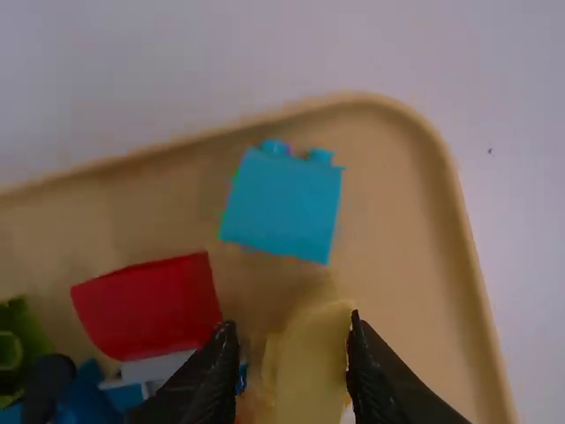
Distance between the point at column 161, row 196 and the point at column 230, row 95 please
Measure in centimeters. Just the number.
5

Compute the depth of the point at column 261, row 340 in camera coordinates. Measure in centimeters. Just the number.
13

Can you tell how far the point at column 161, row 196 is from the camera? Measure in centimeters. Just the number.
13

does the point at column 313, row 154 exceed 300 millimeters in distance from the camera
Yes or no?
no

